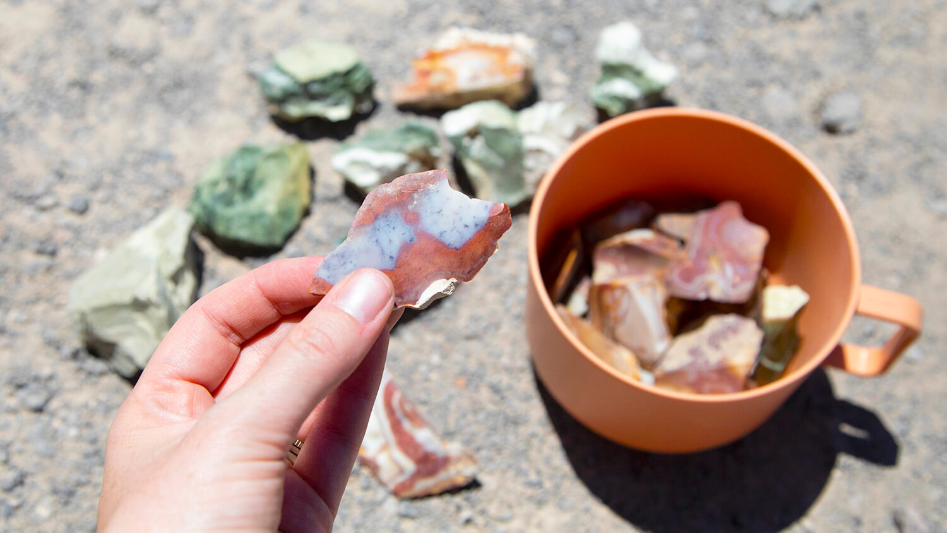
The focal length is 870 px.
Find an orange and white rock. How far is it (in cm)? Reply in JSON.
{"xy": [471, 69], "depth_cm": 36.3}
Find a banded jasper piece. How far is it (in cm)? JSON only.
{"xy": [418, 238], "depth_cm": 22.0}
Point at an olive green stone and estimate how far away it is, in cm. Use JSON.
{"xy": [254, 197], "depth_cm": 33.5}
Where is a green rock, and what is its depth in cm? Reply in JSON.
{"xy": [136, 292], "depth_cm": 30.5}
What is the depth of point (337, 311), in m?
0.20
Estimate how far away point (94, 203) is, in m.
0.35
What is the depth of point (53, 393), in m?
0.31
